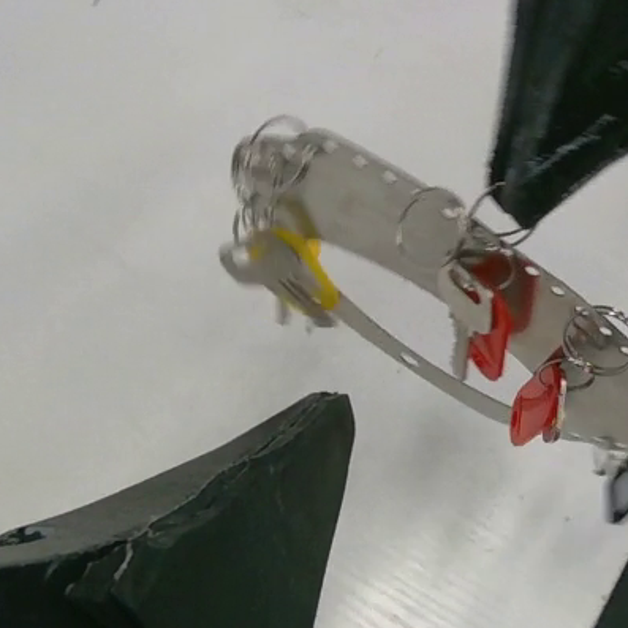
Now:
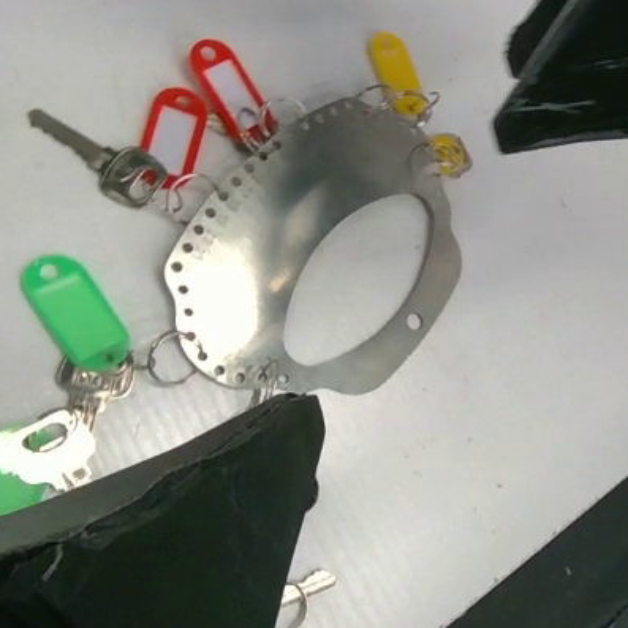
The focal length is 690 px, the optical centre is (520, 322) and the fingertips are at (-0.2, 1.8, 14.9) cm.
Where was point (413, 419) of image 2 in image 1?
[465, 507]
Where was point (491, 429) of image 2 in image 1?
[536, 477]
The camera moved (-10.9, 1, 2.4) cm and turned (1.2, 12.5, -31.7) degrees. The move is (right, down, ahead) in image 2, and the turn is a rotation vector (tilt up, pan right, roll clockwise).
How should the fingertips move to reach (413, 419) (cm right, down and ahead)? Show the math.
Same point in image 1: (465, 507)
Lens distortion: small
Without the rotation = (465, 507) rotated by (-1.2, -12.5, 31.7) degrees = (214, 430)
Shift in x = 214 - 413 = -199 px
Pixels from centre = 214 - 520 = -306 px
Depth = (focal length · move right - pixels from centre · move ahead) / shift = (690 · (-10.9) - (-306) · 2.4) / (-199) = (-7521 - (-734.4)) / (-199) = -6786.6 / (-199) = 34.1 cm
Right of the camera = (x - centre x) · depth / focal length = (413 - 520) · 34.1 / 690 = -5.3 cm
Down from the camera = (y - centre y) · depth / focal length = (419 - 322) · 34.1 / 690 = 4.8 cm
Offset = (right, down, depth) - fingertips = (-5.3, 4.8, 34.1) - (-0.2, 1.8, 14.9) = (-5.1, 3.0, 19.2) cm
Between the fingers? no
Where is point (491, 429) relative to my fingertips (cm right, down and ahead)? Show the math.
Same point in image 1: (536, 477)
Lens distortion: small
Without the rotation = (536, 477) rotated by (-1.2, -12.5, 31.7) degrees = (299, 440)
Shift in x = 299 - 491 = -192 px
Pixels from centre = 299 - 520 = -221 px
Depth = (focal length · move right - pixels from centre · move ahead) / shift = (690 · (-10.9) - (-221) · 2.4) / (-192) = (-7521 - (-530.4)) / (-192) = -6990.6 / (-192) = 36.4 cm
Right of the camera = (x - centre x) · depth / focal length = (491 - 520) · 36.4 / 690 = -1.5 cm
Down from the camera = (y - centre y) · depth / focal length = (429 - 322) · 36.4 / 690 = 5.6 cm
Offset = (right, down, depth) - fingertips = (-1.5, 5.6, 36.4) - (-0.2, 1.8, 14.9) = (-1.3, 3.8, 21.5) cm
Between the fingers? no
